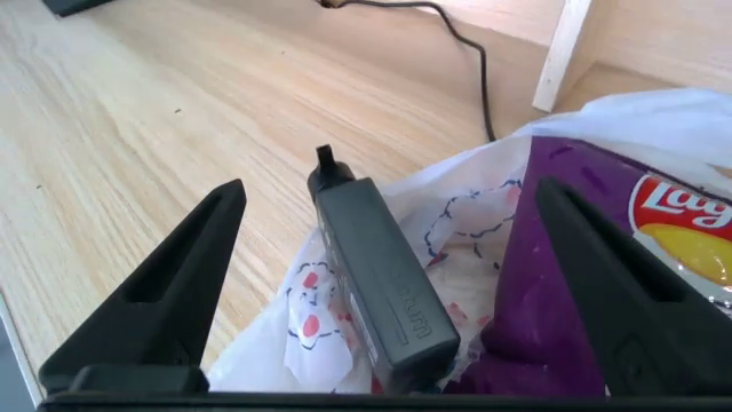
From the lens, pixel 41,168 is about 34.9 centimetres away.
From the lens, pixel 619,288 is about 7.8 centimetres away.
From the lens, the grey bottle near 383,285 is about 15.8 centimetres away.
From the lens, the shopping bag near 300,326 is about 15.5 centimetres away.
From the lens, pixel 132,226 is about 29.5 centimetres away.
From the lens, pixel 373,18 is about 51.5 centimetres away.
